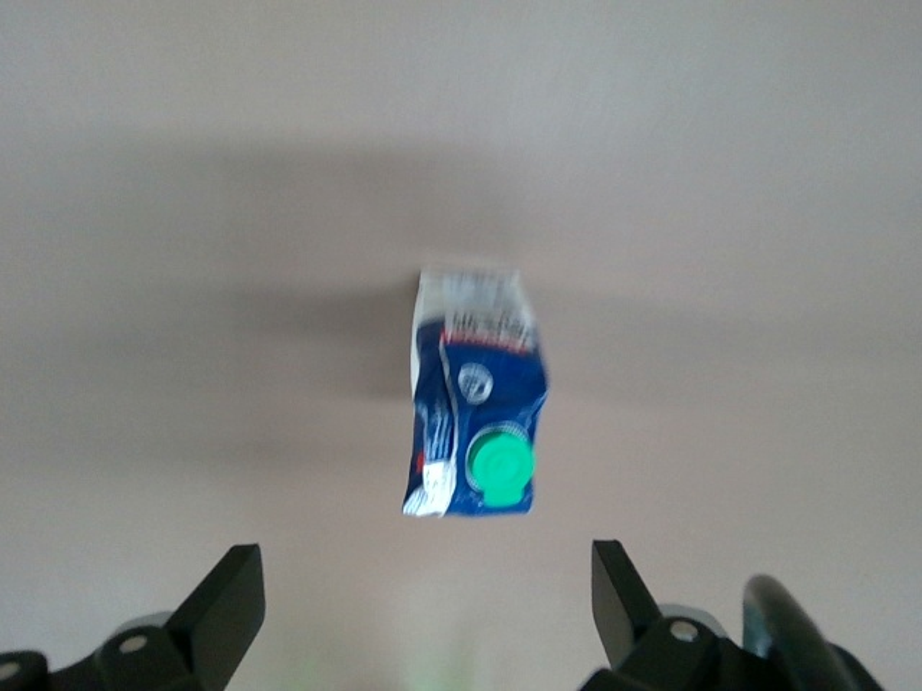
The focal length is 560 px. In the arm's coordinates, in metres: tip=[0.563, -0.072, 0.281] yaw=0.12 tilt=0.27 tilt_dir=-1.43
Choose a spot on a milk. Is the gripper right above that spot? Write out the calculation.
Milk: pixel (476, 418)
Where the gripper would land: (436, 399)
Gap right in the picture ≈ 0.018 m
Gap up in the picture ≈ -0.007 m
Picture right, in the arm's axes = (cos(yaw), sin(yaw)) = (cos(0.12), sin(0.12)) = (0.993, 0.120)
Picture up, in the arm's axes = (-sin(yaw), cos(yaw)) = (-0.120, 0.993)
Move = gap right · picture right + gap up · picture up = 0.018 · (0.993, 0.120) + (-0.007) · (-0.120, 0.993) = (0.019, -0.005) m
New position = tip + move = (0.563, -0.072) + (0.019, -0.005) = (0.582, -0.077) m
Distance to move = √(0.019² + (-0.005)²) = 0.01965 m
Lined up (within 0.02 m)? 0.01965 < 0.02, so yes
